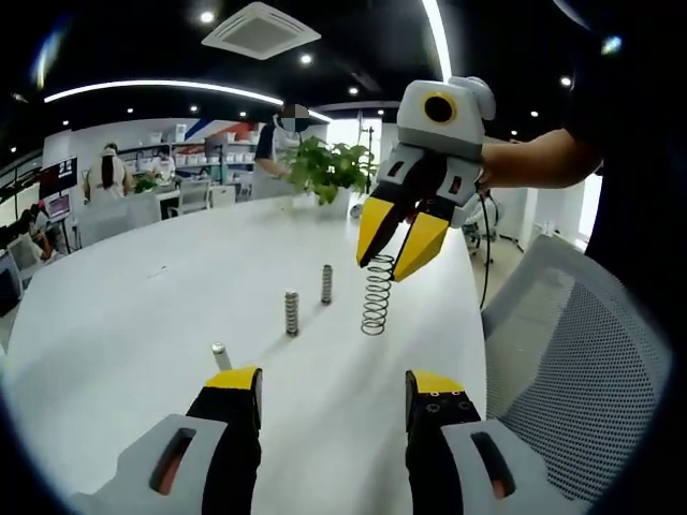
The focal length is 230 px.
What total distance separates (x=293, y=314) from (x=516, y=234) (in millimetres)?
5523

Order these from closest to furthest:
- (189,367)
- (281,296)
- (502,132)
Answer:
(189,367)
(281,296)
(502,132)

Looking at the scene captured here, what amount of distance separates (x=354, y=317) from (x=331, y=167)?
0.65 m

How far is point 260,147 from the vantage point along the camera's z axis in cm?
127.6

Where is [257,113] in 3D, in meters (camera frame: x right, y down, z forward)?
(-1.993, -3.684, 4.263)

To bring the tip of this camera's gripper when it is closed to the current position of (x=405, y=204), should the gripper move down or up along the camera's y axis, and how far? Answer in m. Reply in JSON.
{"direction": "up", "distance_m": 0.104}

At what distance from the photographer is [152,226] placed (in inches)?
27.94

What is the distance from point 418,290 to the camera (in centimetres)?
37.4

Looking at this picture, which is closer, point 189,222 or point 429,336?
point 429,336

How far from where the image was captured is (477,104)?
12.1 centimetres

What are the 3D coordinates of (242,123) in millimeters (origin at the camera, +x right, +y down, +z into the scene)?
(-2268, -3304, 4128)

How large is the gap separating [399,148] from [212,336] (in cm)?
28.4

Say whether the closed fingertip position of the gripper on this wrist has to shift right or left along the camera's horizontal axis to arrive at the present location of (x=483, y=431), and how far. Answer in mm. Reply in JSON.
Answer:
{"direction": "right", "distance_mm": 43}

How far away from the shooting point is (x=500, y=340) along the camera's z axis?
0.26 metres

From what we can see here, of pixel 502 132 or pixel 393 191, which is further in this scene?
pixel 502 132

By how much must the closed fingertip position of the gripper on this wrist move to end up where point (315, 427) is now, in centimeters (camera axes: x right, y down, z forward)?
(-2.4, 7.0, 3.2)

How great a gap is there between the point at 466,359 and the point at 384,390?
111 mm

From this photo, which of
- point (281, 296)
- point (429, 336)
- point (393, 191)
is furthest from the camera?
point (281, 296)

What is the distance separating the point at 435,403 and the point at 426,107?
19.6cm

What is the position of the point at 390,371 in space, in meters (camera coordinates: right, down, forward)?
(0.051, 0.107, 0.210)

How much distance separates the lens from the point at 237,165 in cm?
430.0

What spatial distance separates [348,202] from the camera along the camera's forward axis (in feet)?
2.85

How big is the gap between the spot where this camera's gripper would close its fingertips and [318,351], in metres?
0.12

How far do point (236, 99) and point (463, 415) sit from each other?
585.7 centimetres

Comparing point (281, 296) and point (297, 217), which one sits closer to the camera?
point (281, 296)

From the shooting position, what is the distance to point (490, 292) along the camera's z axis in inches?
83.24

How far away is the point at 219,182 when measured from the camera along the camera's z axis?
345.2cm
